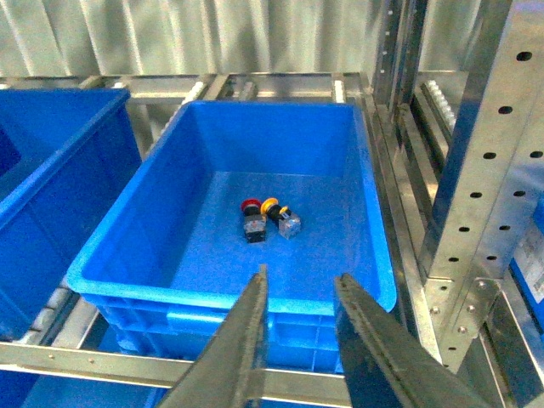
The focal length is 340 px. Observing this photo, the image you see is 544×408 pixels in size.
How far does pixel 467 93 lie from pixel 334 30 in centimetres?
94.9

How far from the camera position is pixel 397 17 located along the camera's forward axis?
0.893 metres

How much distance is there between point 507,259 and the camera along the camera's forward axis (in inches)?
16.82

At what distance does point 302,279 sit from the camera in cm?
53.3

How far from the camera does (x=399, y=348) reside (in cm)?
6.8

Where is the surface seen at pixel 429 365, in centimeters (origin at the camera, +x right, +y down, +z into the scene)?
(3.0, 3.0, 6.4)

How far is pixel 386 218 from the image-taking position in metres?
0.626

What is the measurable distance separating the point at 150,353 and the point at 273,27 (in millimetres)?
1111

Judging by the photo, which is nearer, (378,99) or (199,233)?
(199,233)

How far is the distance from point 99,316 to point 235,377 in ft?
1.620

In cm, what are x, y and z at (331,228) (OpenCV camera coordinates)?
(10.8, 3.7, 62.4)

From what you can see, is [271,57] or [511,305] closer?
[511,305]

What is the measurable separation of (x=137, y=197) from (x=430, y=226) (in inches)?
15.67

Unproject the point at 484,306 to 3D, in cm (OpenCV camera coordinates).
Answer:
(30.7, 14.2, 48.4)

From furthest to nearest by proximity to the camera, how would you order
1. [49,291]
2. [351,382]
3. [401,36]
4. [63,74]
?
[63,74] → [401,36] → [49,291] → [351,382]

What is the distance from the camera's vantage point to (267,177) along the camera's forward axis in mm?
753

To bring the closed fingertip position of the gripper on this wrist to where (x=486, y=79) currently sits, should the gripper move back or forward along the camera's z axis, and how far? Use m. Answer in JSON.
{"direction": "forward", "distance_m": 0.200}

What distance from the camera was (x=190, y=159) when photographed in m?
0.666

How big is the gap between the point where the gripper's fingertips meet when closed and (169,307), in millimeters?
271

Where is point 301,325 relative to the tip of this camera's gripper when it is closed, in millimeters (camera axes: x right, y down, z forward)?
(21, 94, 234)

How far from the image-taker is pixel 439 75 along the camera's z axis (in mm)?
1117

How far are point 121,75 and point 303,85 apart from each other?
0.713 m

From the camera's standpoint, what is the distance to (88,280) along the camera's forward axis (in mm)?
340

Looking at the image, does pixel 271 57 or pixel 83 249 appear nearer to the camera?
pixel 83 249

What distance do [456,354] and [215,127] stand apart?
60.9 cm

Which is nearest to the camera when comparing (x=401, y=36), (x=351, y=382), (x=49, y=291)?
(x=351, y=382)

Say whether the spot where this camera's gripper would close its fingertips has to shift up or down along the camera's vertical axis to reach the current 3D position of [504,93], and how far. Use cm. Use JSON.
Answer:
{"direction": "up", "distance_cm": 12.6}
